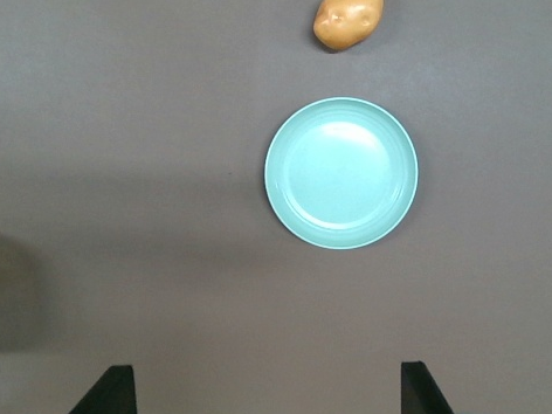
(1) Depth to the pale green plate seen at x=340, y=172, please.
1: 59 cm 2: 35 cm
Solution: 1
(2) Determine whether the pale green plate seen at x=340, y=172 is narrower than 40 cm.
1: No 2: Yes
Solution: 2
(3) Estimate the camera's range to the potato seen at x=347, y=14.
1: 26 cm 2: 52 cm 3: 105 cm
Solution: 2
